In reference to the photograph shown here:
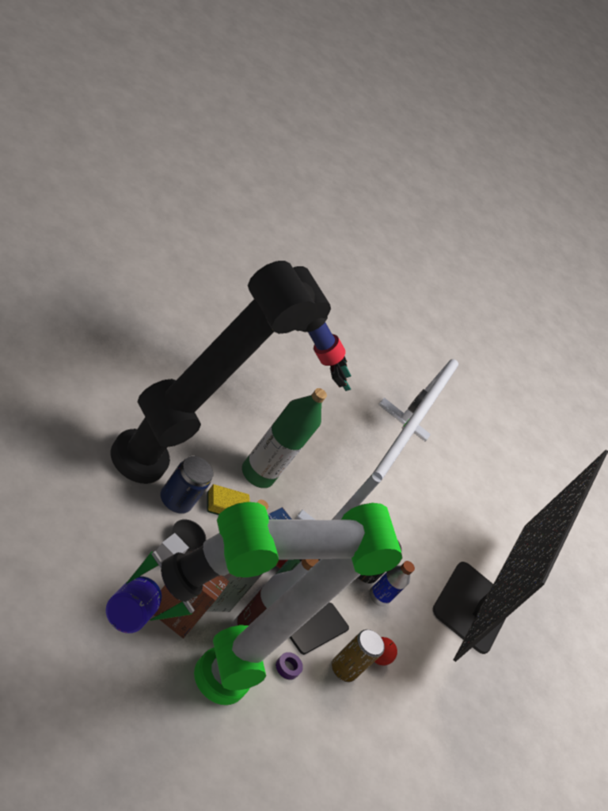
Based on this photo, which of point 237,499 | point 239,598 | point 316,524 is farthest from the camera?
point 237,499

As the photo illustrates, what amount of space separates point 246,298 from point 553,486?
3.302 ft

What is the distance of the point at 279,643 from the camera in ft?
8.074

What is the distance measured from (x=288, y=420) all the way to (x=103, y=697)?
2.479ft

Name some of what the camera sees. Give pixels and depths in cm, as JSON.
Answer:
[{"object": "sponge", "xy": [223, 498], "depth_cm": 288.4}, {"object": "phone", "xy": [320, 630], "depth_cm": 281.3}]

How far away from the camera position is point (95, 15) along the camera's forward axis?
12.902 ft

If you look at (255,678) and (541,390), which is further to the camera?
(541,390)

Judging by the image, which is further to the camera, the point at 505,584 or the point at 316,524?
the point at 505,584

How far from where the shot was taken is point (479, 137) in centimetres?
467.0

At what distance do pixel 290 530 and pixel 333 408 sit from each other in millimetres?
1144

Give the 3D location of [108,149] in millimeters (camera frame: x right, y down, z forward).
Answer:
(-543, -712, 3542)

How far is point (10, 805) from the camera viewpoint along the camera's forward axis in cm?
222.9

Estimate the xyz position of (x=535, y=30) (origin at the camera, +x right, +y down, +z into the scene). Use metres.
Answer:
(1.010, -1.636, 5.558)

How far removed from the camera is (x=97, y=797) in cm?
231.7

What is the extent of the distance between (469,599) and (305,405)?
670mm

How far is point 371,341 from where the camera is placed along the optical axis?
11.735 feet

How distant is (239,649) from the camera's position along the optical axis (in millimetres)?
2498

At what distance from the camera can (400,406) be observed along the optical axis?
3.458 metres
